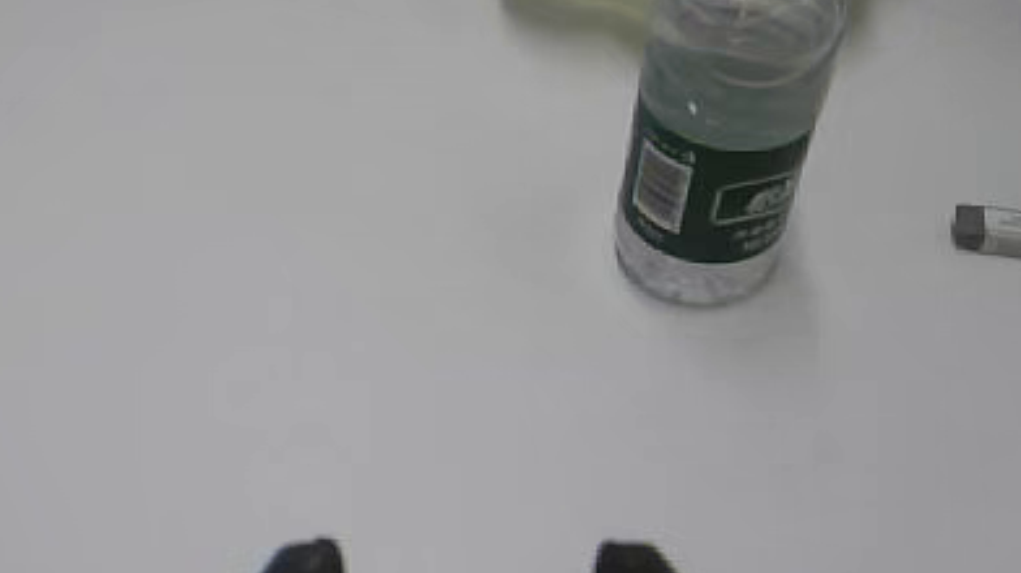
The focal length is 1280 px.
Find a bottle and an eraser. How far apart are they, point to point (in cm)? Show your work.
Bottle: at (751, 6), depth ≈ 37.0 cm
Eraser: at (998, 233), depth ≈ 46.6 cm
Difference in the image plane ≈ 12.8 cm
Depth difference = 46.6 − 37.0 = 9.6 cm
Distance = √(difference in the image plane² + depth difference²) = √(12.8² + 9.6²) = 16.0 cm
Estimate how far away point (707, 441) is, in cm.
41.7
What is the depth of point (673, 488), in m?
0.405
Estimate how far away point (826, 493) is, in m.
0.404
